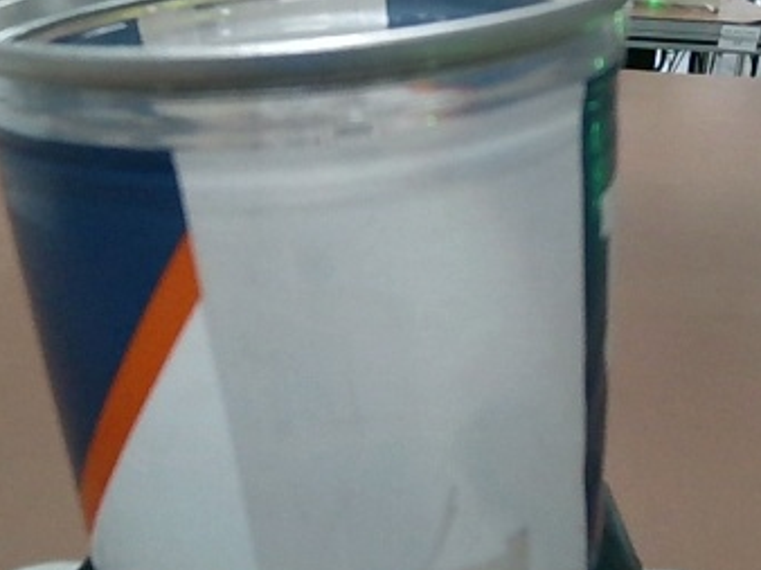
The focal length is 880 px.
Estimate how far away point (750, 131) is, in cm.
92.5
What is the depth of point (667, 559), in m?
0.323
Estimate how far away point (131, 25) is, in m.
0.121
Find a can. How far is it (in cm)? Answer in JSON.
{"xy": [309, 174], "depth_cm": 7.9}
